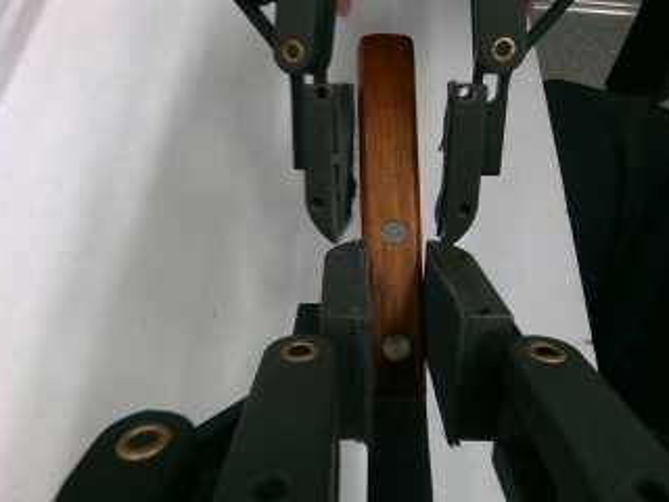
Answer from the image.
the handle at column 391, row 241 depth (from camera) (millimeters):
93
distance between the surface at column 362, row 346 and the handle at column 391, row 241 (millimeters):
29
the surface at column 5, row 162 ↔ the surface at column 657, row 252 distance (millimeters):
314
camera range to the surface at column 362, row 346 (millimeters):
70
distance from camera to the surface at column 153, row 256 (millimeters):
164
